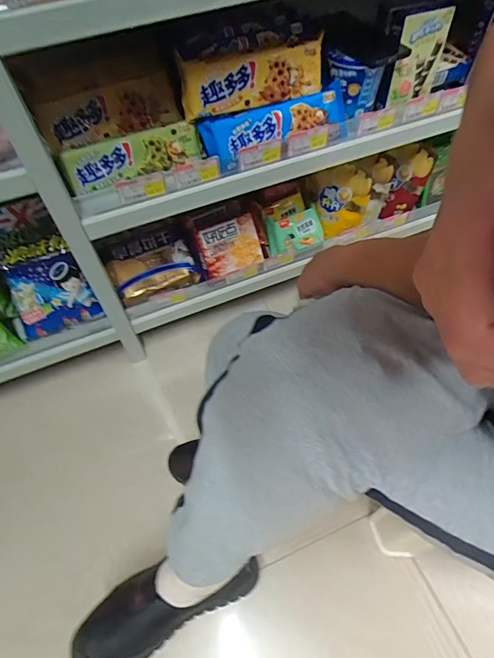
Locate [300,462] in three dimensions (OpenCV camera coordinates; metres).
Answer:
(0.036, 0.089, 0.269)

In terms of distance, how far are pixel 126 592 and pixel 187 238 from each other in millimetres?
619

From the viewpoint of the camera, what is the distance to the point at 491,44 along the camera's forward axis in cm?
25.6

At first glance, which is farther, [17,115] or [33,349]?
[33,349]

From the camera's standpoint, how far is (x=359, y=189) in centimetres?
81.5

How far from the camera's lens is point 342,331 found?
25.4 centimetres

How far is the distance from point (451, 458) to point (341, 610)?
0.50 metres

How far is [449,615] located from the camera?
660 mm

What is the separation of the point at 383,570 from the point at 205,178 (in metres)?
0.71

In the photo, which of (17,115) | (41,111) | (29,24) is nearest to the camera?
(29,24)

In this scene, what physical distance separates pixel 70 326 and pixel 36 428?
0.23 m

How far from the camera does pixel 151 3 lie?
1.351ft

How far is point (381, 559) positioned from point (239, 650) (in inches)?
10.76

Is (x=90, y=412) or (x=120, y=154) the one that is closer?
(x=120, y=154)

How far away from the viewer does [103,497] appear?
0.78 metres

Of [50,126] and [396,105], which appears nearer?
[50,126]

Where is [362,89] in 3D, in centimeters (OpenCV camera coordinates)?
(17.8, -36.8, 62.0)

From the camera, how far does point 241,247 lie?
2.749ft

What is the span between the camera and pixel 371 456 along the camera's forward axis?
0.846ft

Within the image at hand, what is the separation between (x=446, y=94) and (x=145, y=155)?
0.52 m

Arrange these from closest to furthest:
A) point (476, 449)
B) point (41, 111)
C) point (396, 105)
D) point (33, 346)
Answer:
point (476, 449), point (41, 111), point (396, 105), point (33, 346)

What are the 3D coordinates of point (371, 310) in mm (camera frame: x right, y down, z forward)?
(85, -12, 273)

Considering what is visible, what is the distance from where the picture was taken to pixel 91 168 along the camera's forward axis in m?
0.60
